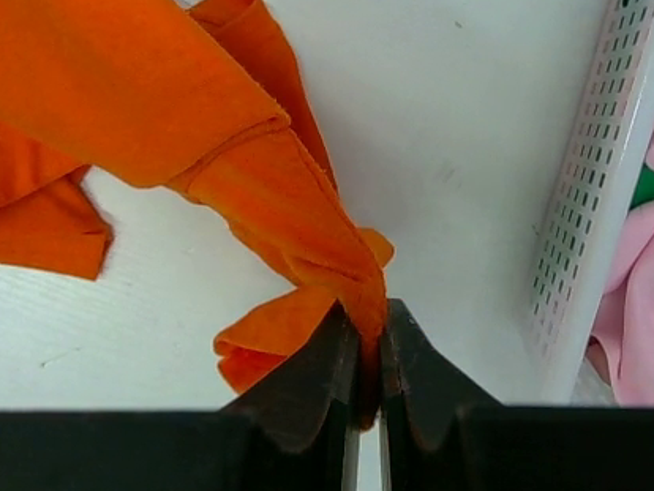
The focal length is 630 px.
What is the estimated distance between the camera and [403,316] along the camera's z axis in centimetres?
12.4

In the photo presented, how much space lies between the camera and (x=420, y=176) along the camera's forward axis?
1.066ft

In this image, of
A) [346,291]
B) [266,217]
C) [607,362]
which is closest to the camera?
[346,291]

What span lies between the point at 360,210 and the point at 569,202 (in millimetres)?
105

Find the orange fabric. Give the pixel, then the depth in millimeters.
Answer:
(75, 49), 194 millimeters

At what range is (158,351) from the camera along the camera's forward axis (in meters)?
0.326

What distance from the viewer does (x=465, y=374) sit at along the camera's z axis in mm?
92

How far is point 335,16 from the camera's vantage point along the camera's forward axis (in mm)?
296

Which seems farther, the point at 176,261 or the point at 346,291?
the point at 176,261

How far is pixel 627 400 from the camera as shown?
0.301 m

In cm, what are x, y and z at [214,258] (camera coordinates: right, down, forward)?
(-5.6, 0.6, 31.8)

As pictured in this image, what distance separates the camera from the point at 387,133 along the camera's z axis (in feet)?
1.036

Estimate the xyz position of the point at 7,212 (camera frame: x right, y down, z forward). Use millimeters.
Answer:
(-139, -15, 278)

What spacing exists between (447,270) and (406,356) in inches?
9.69

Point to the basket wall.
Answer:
(627, 97)

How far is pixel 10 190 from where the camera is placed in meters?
0.271

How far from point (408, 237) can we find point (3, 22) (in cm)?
20.7

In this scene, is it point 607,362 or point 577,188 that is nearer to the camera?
point 577,188

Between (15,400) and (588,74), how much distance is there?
13.35 inches
